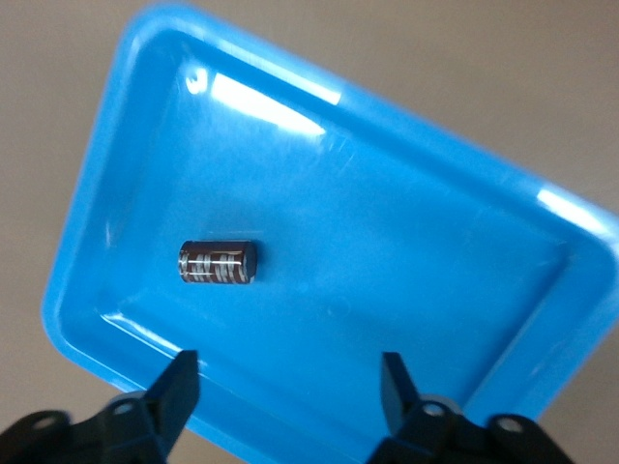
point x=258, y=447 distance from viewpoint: 27.1 cm
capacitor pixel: x=218, y=264
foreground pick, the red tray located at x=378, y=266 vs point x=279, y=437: No red tray visible
